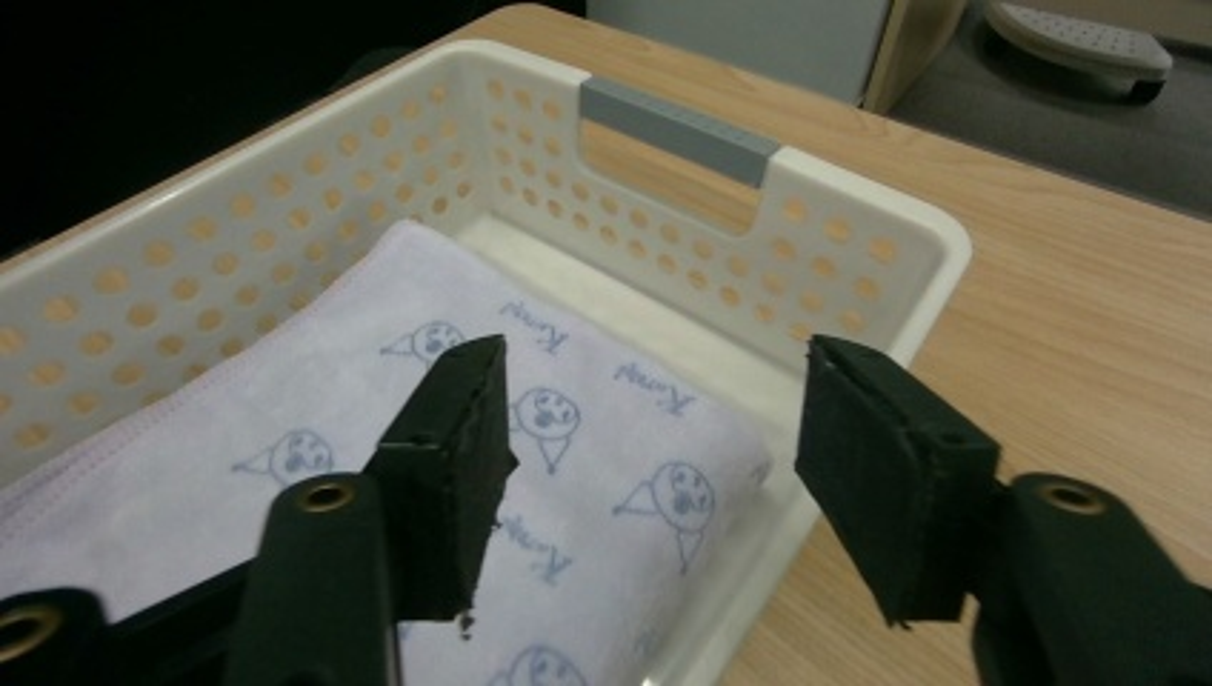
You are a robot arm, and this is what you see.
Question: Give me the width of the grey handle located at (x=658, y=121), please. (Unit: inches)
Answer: About 0.6 in.

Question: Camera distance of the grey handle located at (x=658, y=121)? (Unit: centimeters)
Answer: About 21.4 cm.

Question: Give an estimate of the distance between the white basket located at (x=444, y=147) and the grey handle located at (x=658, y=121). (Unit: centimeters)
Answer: About 10.4 cm.

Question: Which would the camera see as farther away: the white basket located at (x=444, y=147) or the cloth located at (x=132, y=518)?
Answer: The white basket.

